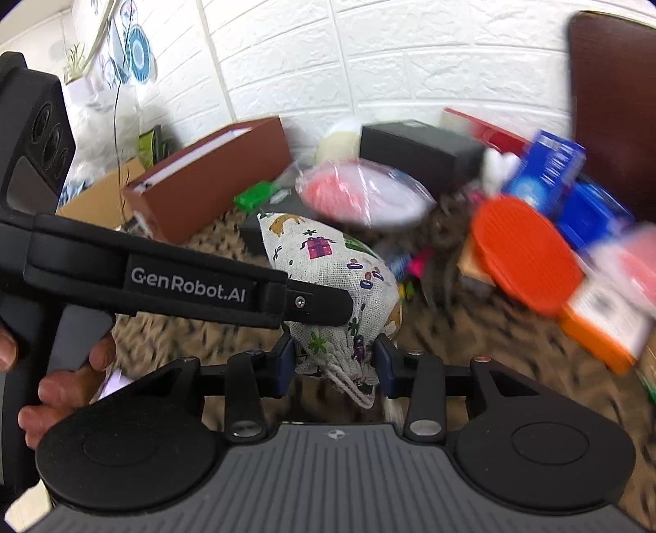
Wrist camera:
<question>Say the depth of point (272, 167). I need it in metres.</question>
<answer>0.540 m</answer>
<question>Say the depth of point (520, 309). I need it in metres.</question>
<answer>0.213 m</answer>
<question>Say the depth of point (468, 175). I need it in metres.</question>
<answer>0.254 m</answer>
